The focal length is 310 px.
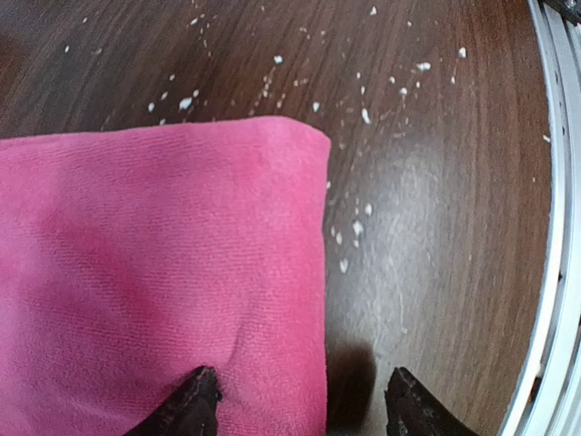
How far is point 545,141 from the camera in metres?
0.130

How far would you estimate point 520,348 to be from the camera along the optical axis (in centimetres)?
11.3

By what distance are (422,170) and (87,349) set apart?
14.7 centimetres

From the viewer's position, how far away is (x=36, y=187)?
94mm

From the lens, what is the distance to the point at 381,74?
4.88 inches

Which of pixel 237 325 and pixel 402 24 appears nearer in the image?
pixel 237 325

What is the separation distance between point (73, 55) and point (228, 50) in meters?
0.088

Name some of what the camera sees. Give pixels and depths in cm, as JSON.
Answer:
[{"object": "metal rail", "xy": [558, 272], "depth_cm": 12.0}]

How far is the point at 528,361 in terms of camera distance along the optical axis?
113 mm

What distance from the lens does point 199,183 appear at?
0.098 m

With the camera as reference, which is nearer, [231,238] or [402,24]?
[231,238]

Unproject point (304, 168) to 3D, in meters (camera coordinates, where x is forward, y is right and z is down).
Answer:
(0.104, 0.002, -0.020)

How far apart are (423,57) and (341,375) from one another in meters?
0.150

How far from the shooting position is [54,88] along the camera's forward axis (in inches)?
4.34

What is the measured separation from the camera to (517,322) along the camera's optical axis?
4.51 inches

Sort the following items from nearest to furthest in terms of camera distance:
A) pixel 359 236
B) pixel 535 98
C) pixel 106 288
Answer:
pixel 106 288
pixel 359 236
pixel 535 98

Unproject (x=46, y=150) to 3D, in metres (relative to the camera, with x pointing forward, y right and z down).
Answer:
(0.098, -0.109, -0.033)

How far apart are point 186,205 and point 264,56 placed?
2.98 inches
